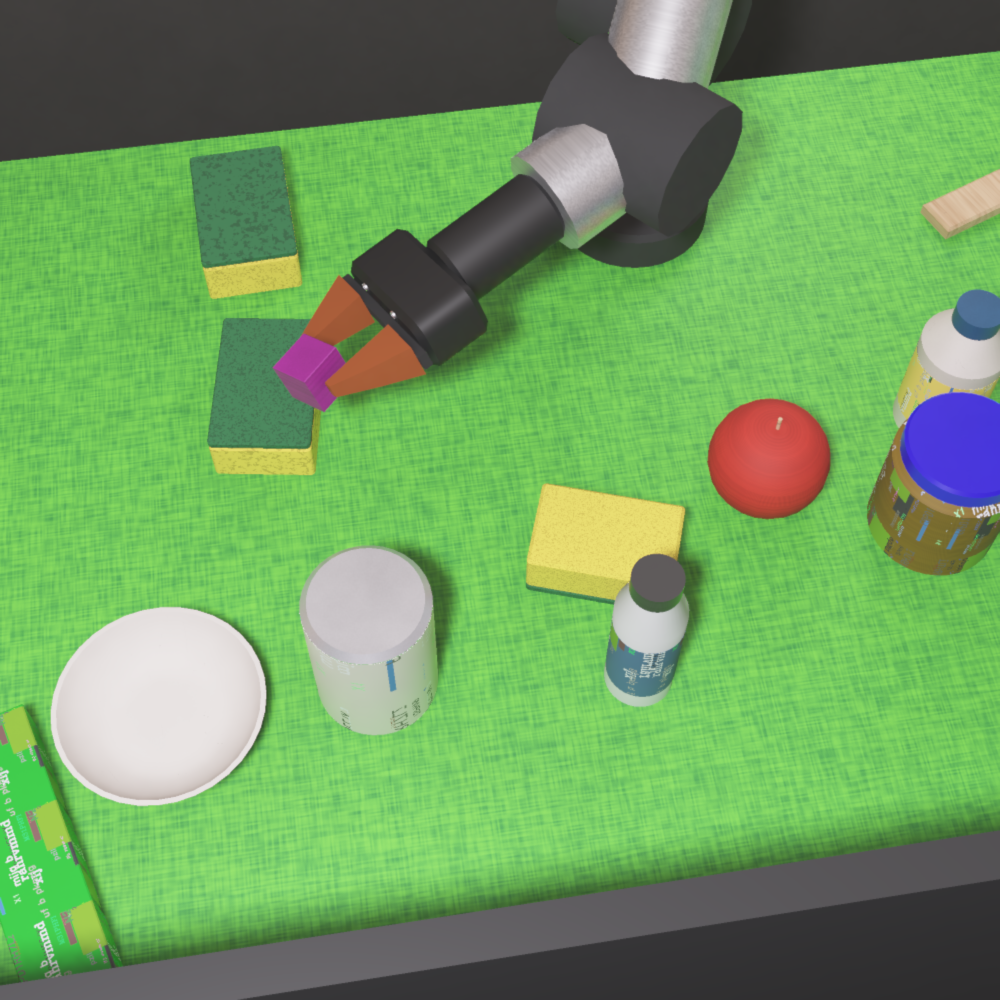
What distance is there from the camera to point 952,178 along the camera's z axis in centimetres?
114.8

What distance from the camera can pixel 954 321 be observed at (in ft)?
3.097

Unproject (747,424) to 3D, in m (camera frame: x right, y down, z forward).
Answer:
(0.155, -0.047, 0.951)

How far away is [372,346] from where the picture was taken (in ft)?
2.800

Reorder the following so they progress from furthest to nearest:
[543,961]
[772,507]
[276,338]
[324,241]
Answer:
[324,241] → [276,338] → [772,507] → [543,961]

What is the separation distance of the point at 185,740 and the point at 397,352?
27.0 centimetres

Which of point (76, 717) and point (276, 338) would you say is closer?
point (76, 717)

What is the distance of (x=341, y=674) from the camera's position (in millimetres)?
842

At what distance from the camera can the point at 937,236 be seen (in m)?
1.119

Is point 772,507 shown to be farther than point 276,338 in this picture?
No

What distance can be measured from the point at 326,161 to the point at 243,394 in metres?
0.248

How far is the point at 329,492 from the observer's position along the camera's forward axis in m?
1.004

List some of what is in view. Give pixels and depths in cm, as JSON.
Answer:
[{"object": "block", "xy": [309, 371], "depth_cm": 85.2}, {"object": "sponge", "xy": [596, 541], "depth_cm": 94.2}]

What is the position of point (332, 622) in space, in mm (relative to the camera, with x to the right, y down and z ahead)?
(-92, 67, 833)

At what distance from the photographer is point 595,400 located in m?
1.043

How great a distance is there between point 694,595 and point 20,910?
0.441 metres

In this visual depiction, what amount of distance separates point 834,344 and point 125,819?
22.51 inches

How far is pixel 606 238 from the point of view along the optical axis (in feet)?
3.531
